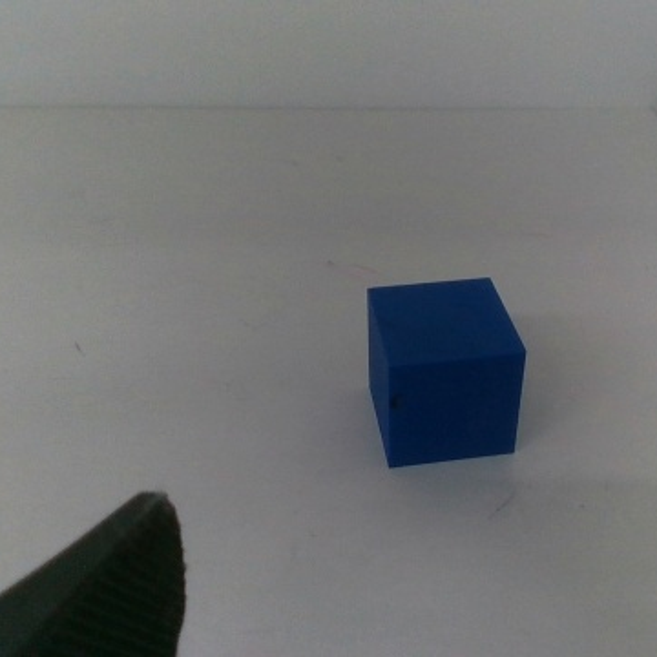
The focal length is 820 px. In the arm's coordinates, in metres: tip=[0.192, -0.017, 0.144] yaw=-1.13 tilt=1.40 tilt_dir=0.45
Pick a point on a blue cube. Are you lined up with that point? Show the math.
Blue cube: at (442, 371)
Where the gripper would land if lowered straight down: below the image
Error right in the image ≈ 0.010 m
Error up in the image ≈ 0.155 m
Image right, in the arm's axes = (cos(yaw), sin(yaw)) = (cos(-1.13), sin(-1.13)) = (0.427, -0.904)
Image up, in the arm's axes = (-sin(yaw), cos(yaw)) = (0.904, 0.427)
Move = error right × image right + error up × image up = 0.010 × (0.427, -0.904) + 0.155 × (0.904, 0.427) = (0.144, 0.057) m
Goal = tip + move = (0.192, -0.017) + (0.144, 0.057) = (0.336, 0.040) m
Length of the move = √(0.144² + 0.057²) = 0.155 m
Lined up (within 0.02 m)? 0.155 ≥ 0.02, so no
